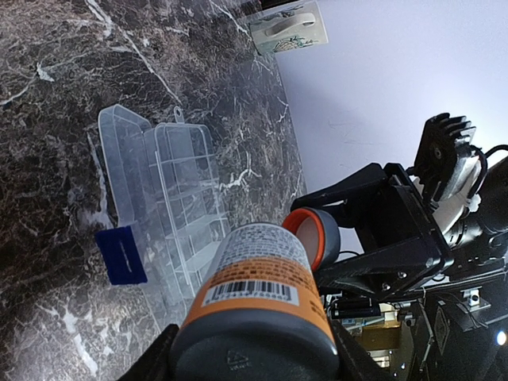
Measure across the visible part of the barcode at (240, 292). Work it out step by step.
Real span ≈ 2.7 cm
Opposite edges: (206, 293), (297, 292)
Span in pixels = √((297 - 206)² + (293 - 292)²) = 91 px
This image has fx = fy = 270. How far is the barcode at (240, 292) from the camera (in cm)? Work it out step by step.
Depth = focal length × real span / span in pixels = 270 × 2.7 / 91 = 8.0 cm
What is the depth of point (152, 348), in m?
0.072
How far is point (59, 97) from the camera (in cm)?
11.2
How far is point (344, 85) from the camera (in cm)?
68.8
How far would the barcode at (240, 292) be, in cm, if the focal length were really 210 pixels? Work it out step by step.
Depth = focal length × real span / span in pixels = 210 × 2.7 / 91 = 6.2 cm
